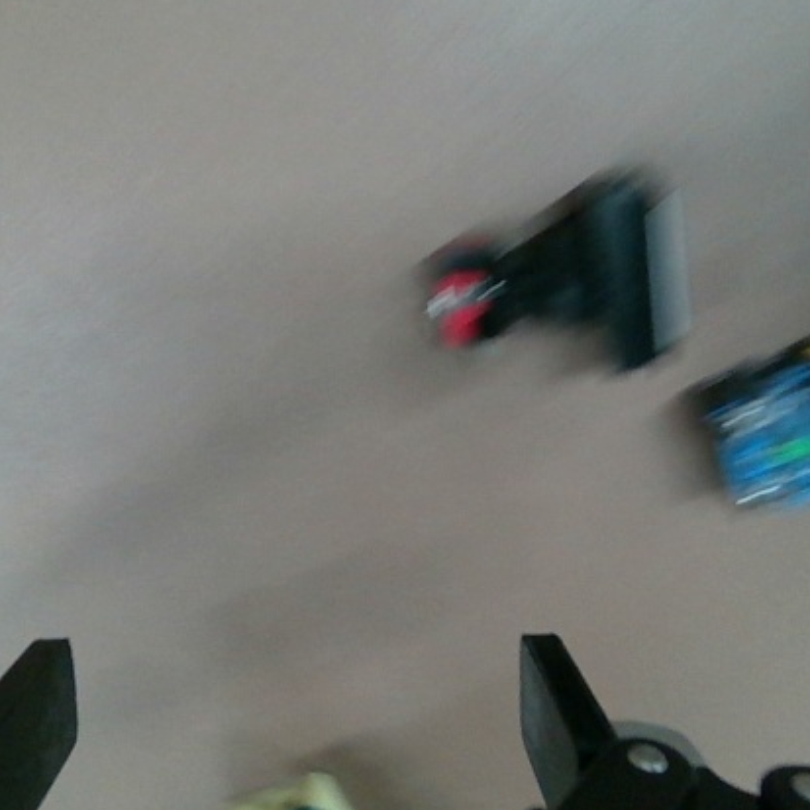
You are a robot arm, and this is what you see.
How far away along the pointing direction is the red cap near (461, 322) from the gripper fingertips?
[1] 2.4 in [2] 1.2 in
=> [1] 2.4 in
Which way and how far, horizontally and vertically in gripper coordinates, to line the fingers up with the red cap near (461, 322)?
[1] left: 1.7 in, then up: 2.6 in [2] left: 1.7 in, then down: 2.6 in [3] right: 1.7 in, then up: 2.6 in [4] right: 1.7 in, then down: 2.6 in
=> [3] right: 1.7 in, then up: 2.6 in
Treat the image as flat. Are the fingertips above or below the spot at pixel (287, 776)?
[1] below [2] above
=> [2] above
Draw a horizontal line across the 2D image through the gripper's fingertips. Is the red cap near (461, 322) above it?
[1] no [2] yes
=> [2] yes
